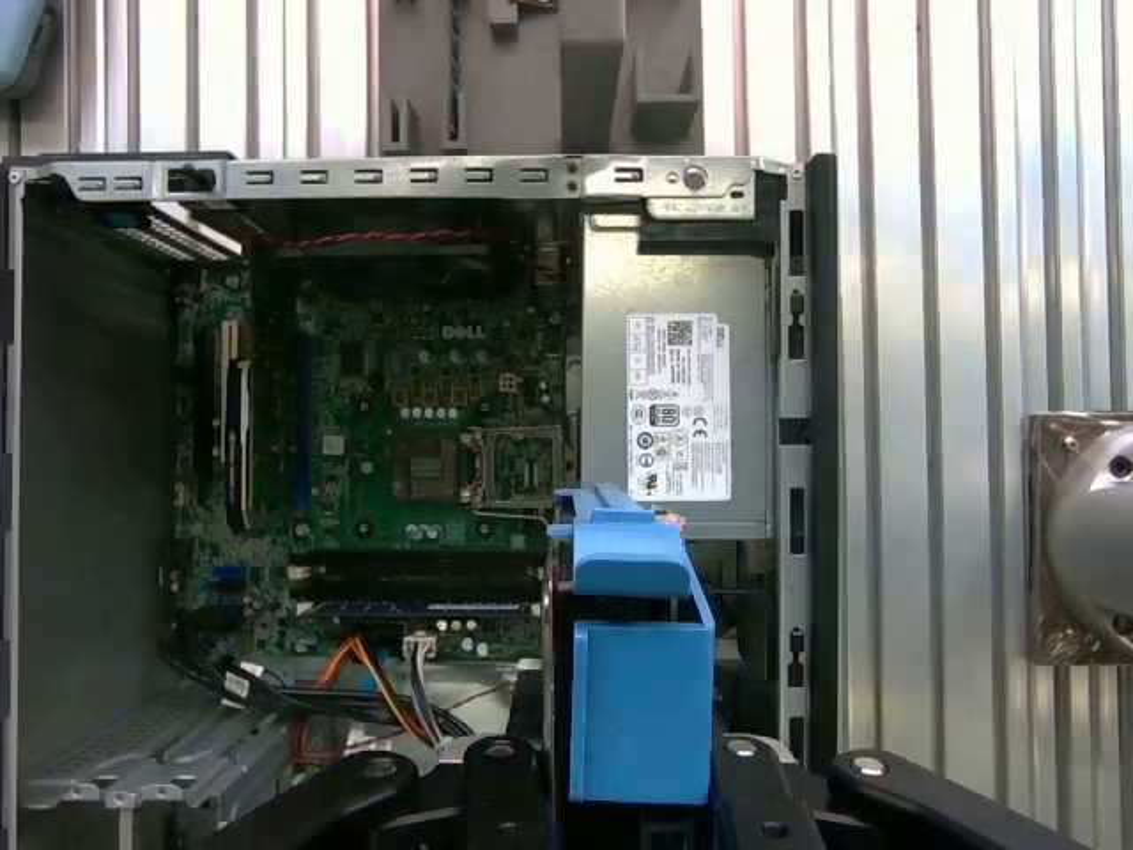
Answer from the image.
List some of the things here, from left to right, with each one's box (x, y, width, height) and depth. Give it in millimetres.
- green motherboard: [175, 262, 406, 397], 436 mm
- silver metal device: [1029, 413, 104, 251], 429 mm

